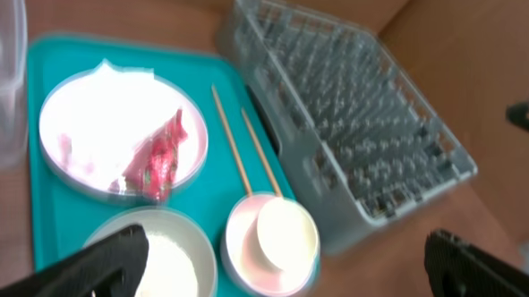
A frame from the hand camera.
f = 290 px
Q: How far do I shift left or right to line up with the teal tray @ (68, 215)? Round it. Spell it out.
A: left by twenty-two centimetres
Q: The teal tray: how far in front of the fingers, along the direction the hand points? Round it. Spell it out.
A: fifteen centimetres
